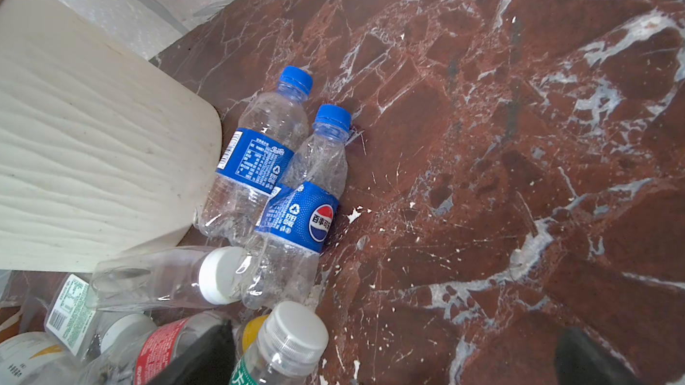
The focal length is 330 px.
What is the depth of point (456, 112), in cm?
25.6
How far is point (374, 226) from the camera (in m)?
0.253
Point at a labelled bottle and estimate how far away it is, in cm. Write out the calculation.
Position in the image: (271, 132)
Edge pixels: (208, 236), (306, 72)
Size in pixels = √((306 - 208)² + (236 - 72)²) = 191 px
True size ≈ 15.8 cm
Distance from the camera = focal length · true size / size in pixels = 330 · 15.8 / 191 = 27.3 cm
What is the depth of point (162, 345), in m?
0.237
